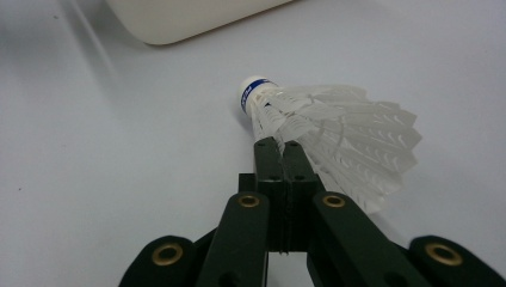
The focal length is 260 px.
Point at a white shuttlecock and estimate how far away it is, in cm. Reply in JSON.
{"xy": [357, 136], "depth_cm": 12.1}
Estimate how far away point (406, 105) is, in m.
0.179
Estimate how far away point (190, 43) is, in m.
0.233
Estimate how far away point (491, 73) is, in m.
0.198
